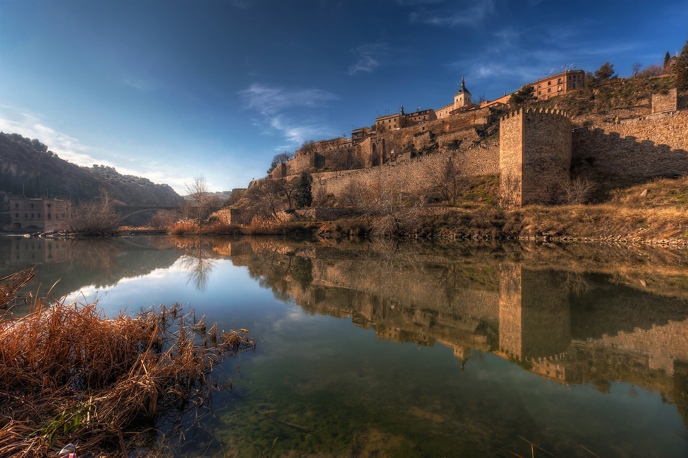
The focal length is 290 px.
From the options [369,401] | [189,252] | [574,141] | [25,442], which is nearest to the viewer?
[25,442]

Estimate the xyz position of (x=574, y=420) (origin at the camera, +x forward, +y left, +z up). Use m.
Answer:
(2.33, -1.85, -1.54)

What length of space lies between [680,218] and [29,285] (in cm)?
2379

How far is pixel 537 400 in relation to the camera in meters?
2.61

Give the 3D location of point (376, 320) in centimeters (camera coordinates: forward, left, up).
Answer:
(475, -54, -151)

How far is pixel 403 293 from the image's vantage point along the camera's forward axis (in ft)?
20.7

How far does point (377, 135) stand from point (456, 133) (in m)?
16.8

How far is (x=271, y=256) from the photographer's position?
40.4 ft

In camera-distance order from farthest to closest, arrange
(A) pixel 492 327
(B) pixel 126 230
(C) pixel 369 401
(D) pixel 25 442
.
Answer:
1. (B) pixel 126 230
2. (A) pixel 492 327
3. (C) pixel 369 401
4. (D) pixel 25 442

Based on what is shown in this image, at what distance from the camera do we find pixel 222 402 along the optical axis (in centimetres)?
262

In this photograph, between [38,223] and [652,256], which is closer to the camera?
[652,256]

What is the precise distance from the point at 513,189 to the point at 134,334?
23.8m

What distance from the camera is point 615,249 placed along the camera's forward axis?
12.1 meters

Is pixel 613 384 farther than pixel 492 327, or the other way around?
pixel 492 327

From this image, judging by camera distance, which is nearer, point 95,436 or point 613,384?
point 95,436

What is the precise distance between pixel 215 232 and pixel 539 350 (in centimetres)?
2775

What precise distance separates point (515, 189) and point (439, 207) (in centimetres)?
547

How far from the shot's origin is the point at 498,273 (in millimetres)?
8086

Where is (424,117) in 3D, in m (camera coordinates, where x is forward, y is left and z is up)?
(71.75, -19.90, 27.73)

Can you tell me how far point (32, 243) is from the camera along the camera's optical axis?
20266 mm

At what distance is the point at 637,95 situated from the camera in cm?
3256

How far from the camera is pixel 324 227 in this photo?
81.6 ft

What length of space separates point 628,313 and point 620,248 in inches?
409
